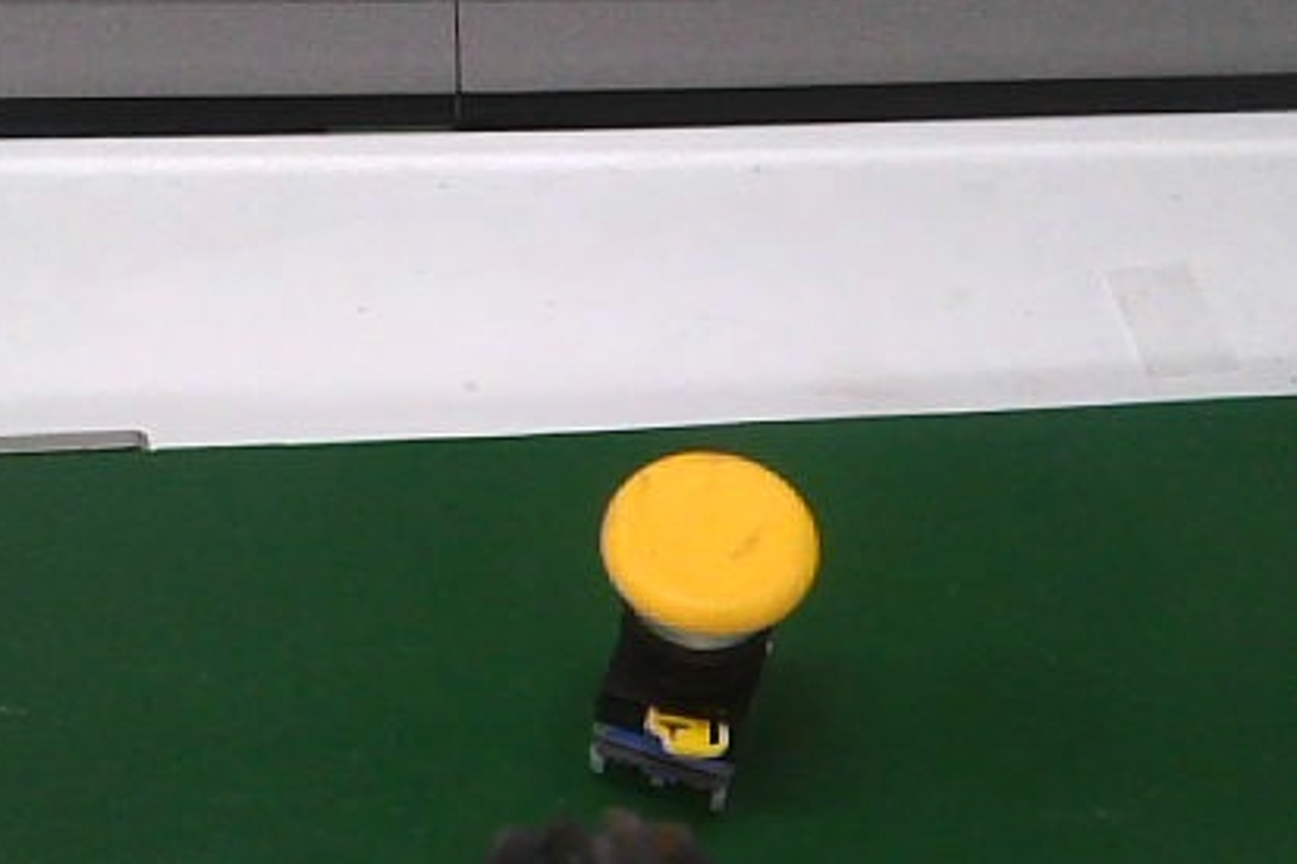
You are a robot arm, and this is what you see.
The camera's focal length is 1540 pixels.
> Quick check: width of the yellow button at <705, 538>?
About 3.8 cm
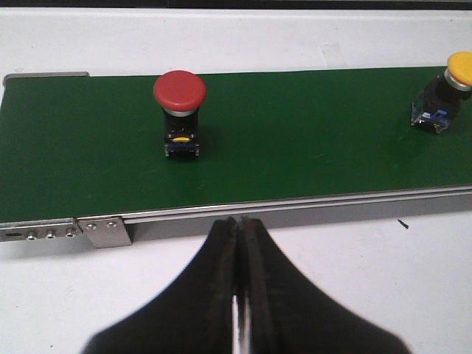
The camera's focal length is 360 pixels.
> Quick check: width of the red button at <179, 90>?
About 3.8 cm
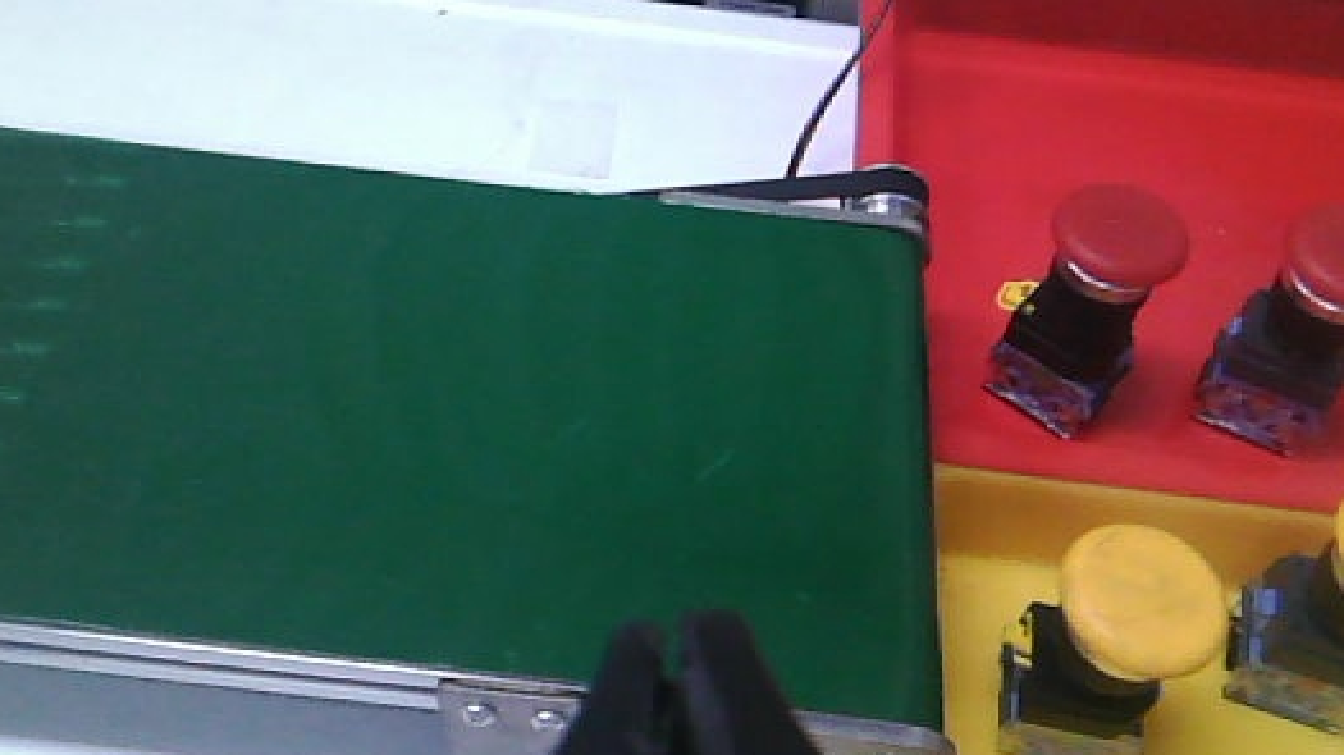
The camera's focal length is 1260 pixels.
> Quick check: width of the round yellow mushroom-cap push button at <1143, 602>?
About 3.7 cm
